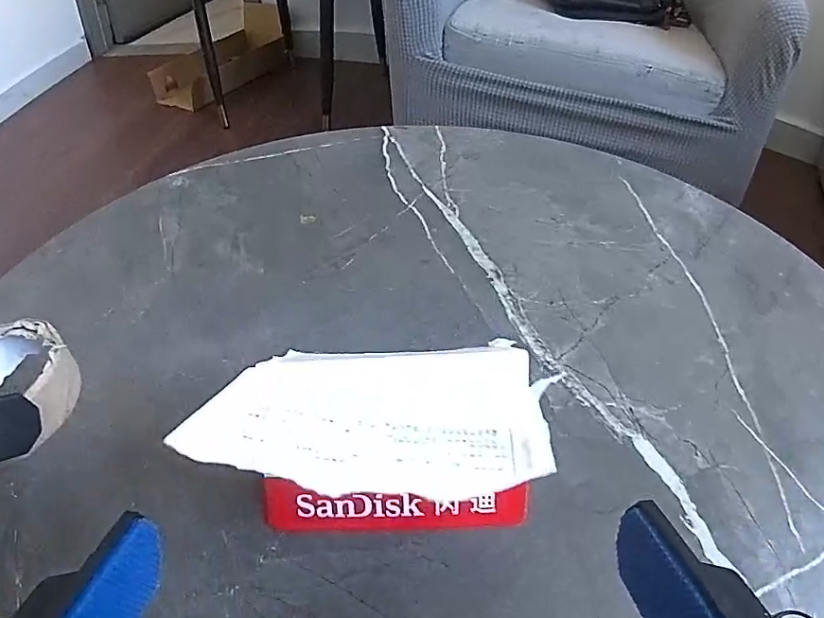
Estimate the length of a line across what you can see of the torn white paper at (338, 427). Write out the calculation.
Real size ≈ 7.9 cm
Edge pixels: (170, 434), (544, 419)
Size in the image = √((544 - 170)² + (434 - 419)²) = 374 px
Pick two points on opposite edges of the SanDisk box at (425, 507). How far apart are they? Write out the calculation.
Real size ≈ 7.5 cm
Edge pixels: (265, 504), (526, 510)
Size in the image = √((526 - 265)² + (510 - 504)²) = 261 px
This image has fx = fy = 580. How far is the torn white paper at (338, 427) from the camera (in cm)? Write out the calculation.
Distance from the camera = focal length × real size / size in the image = 580 × 7.9 / 374 = 12.3 cm
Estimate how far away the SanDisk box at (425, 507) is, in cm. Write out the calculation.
Distance from the camera = focal length × real size / size in the image = 580 × 7.5 / 261 = 16.7 cm
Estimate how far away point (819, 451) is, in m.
0.166
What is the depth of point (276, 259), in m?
0.240
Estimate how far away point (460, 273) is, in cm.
23.0
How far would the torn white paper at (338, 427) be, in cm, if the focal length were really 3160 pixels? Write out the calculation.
Distance from the camera = focal length × real size / size in the image = 3160 × 7.9 / 374 = 66.7 cm
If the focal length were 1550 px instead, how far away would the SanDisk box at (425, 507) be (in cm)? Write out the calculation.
Distance from the camera = focal length × real size / size in the image = 1550 × 7.5 / 261 = 44.5 cm
